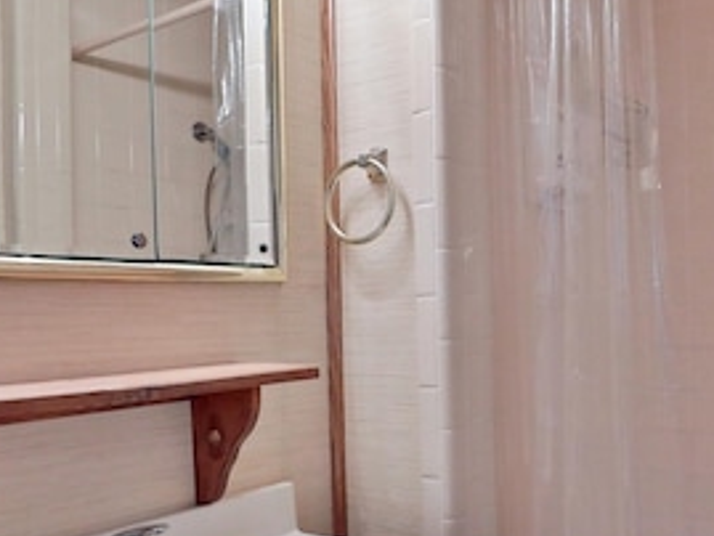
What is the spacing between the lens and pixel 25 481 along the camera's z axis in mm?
1096

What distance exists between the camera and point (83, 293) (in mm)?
1180

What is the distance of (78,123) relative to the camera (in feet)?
3.93

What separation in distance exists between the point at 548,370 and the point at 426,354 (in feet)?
0.76

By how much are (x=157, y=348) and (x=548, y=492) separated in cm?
73

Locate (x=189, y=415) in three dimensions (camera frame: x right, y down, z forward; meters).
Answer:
(-0.25, 0.23, 1.29)

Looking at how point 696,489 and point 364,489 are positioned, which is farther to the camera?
point 696,489

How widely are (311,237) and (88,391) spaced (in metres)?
0.61

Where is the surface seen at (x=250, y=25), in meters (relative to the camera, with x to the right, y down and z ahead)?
(-0.17, -0.40, 1.44)

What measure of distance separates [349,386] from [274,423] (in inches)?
6.7

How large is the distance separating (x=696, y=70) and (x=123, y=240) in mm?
1575

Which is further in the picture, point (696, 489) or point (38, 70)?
point (696, 489)

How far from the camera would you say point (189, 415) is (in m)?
1.29

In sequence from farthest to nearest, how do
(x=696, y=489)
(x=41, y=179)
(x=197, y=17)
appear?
(x=696, y=489) → (x=197, y=17) → (x=41, y=179)

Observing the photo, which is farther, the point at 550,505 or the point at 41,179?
the point at 550,505

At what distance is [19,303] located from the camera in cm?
111

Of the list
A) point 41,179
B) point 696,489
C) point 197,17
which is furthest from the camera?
point 696,489

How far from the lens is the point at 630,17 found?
1461 millimetres

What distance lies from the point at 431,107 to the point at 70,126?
0.57m

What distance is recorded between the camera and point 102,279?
1187 millimetres

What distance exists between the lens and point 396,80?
4.90ft

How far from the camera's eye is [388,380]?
149 centimetres

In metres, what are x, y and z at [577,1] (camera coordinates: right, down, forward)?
(0.40, -0.48, 1.48)
